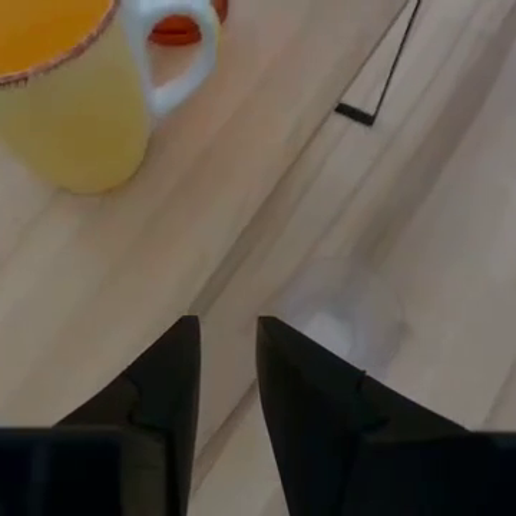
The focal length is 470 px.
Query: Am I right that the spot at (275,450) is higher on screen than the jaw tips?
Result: no
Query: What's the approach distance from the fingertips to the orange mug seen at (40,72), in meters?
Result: 0.067
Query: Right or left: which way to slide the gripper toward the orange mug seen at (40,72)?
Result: left
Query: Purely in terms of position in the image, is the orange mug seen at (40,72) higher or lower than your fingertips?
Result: higher
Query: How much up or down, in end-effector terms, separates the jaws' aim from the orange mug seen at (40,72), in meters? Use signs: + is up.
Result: 0.062
